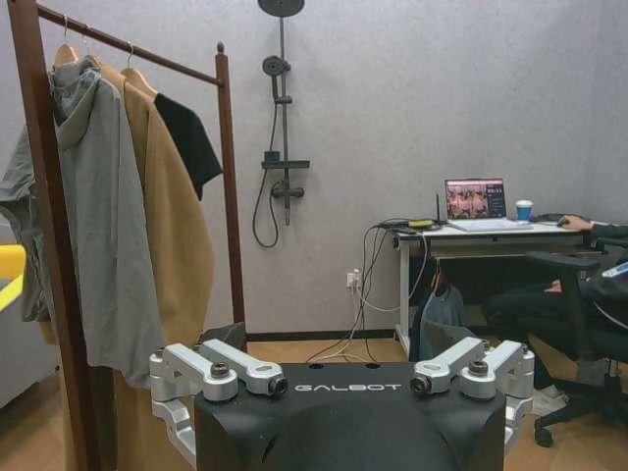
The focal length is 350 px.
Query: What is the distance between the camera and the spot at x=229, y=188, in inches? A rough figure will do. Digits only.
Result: 52
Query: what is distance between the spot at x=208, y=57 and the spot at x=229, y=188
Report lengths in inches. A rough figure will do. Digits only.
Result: 38
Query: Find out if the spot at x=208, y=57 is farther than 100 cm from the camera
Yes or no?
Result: Yes.
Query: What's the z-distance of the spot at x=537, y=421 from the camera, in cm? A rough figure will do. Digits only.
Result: 126
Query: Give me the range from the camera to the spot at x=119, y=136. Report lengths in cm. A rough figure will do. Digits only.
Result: 63
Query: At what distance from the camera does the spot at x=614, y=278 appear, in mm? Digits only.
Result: 1220
